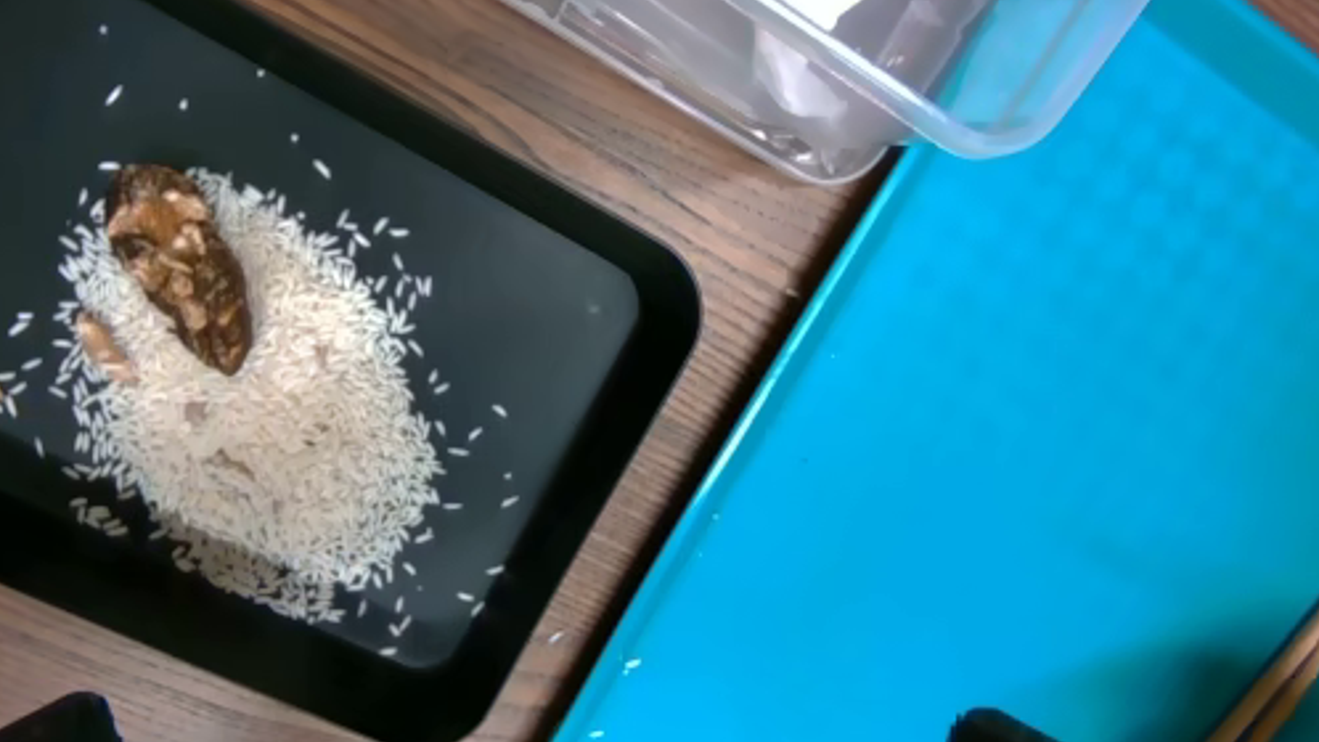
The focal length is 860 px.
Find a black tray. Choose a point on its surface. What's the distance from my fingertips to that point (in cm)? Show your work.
Where the fingertips would meet: at (526, 741), depth: about 9.5 cm
Black tray: at (560, 526), depth: about 30.9 cm
Ahead = object depth - fingertip depth = 30.9 - 9.5 = 21.4 cm
Right of the fingertips: about 1.0 cm
Down from the fingertips: about -0.2 cm
Straight-line distance = sqrt(ahead^2 + right^2 + down^2) = sqrt(21.4^2 + 1.0^2 + (-0.2)^2) = 21.4 cm
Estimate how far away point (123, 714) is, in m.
0.313
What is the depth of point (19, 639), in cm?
30.3
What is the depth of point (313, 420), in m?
0.291
